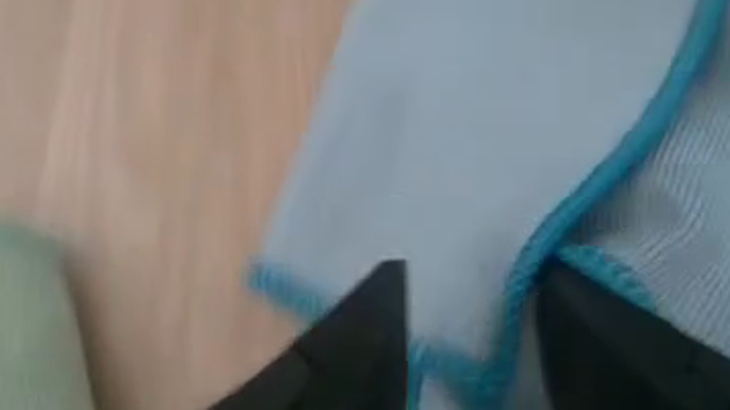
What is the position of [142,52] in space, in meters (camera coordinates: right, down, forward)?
(-0.066, -0.046, 0.201)

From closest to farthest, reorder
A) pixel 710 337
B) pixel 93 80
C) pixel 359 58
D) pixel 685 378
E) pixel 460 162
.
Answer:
pixel 685 378
pixel 710 337
pixel 460 162
pixel 359 58
pixel 93 80

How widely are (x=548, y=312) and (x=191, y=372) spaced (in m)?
0.096

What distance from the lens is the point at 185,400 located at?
15.8 centimetres

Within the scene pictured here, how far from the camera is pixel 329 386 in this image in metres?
0.066

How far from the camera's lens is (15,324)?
0.543ft

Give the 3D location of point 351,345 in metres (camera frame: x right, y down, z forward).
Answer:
(-0.001, 0.016, 0.075)

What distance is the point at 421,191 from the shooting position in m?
0.136

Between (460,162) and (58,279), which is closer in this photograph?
(460,162)

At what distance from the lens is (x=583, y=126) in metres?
0.124

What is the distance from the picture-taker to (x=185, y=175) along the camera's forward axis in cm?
17.9

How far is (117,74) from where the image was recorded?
0.664 ft

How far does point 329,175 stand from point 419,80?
0.029 meters

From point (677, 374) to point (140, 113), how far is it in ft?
0.542

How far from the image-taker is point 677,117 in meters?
0.116

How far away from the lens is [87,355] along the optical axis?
17.4 centimetres

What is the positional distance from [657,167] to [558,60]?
0.103ft

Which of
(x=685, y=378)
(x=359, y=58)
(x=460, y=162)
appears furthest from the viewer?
(x=359, y=58)

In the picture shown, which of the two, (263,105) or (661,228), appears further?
(263,105)

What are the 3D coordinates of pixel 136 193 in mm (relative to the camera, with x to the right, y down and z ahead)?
(-61, -3, 184)

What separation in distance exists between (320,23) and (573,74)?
2.94 inches

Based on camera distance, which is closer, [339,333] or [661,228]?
[339,333]

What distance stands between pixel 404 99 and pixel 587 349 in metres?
0.079
